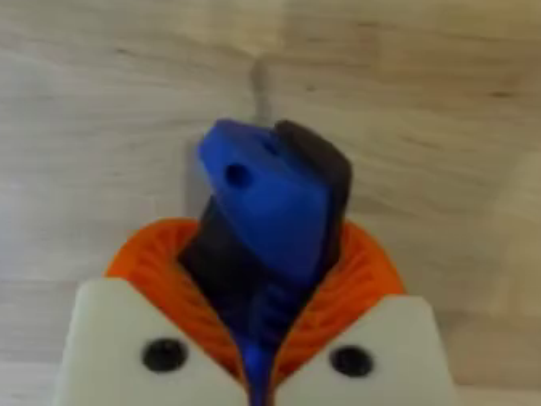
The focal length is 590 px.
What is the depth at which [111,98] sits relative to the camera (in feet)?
0.75

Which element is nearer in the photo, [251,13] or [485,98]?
[251,13]

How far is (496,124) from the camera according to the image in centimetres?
24.6

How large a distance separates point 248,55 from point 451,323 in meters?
0.16

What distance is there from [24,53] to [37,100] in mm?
18

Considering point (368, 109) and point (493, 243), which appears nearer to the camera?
point (368, 109)

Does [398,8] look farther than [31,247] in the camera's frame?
No

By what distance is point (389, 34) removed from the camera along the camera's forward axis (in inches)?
8.89

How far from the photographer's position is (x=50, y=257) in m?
0.26

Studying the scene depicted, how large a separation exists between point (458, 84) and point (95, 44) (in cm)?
14.2

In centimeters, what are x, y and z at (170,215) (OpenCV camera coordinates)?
(-4.3, 0.6, 25.1)

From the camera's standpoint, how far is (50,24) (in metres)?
0.21

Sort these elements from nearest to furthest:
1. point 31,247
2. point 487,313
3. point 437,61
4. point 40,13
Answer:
point 40,13, point 437,61, point 31,247, point 487,313

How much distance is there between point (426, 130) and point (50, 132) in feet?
0.50

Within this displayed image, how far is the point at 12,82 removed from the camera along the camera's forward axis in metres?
0.22

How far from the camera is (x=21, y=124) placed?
0.23 meters

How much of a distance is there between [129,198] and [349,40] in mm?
110

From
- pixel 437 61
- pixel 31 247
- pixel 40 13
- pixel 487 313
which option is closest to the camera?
pixel 40 13

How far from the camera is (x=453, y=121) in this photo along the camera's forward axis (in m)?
0.24

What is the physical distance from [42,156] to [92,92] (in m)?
0.04

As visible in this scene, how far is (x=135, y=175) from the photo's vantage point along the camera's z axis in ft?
0.80

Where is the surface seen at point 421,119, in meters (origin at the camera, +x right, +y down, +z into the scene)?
(0.061, -0.034, 0.242)

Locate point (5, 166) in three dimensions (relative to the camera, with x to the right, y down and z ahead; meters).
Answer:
(-0.108, -0.015, 0.236)
